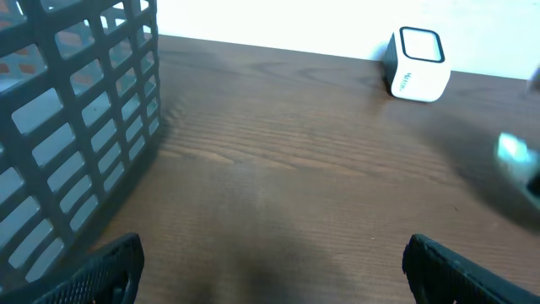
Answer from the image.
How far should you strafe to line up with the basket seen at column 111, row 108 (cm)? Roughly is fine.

I'd say 11 cm to the left.

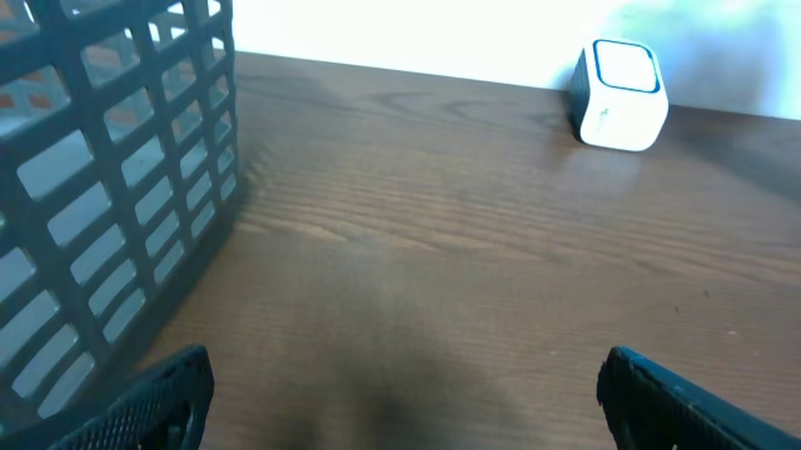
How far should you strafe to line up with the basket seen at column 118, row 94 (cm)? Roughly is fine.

I'd say 11 cm to the left.

